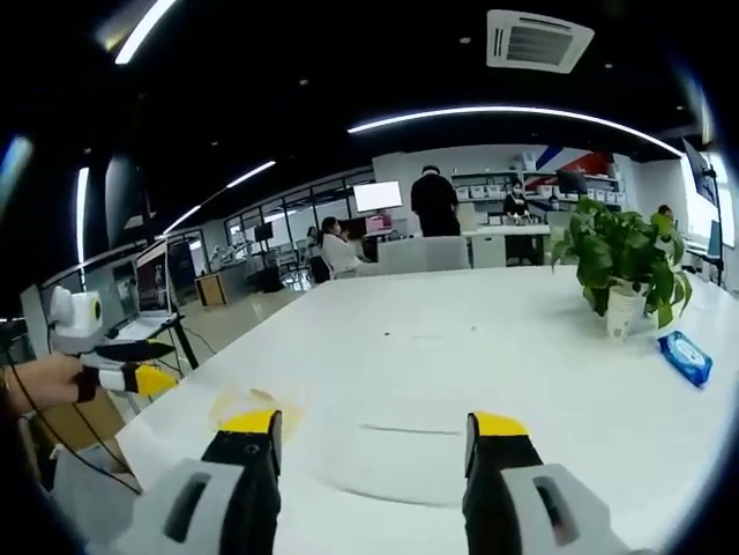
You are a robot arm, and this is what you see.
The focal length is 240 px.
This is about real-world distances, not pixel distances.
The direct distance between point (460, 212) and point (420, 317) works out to 7.1 ft.
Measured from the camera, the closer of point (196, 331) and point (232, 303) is point (196, 331).
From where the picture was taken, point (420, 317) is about 2.1 ft away.
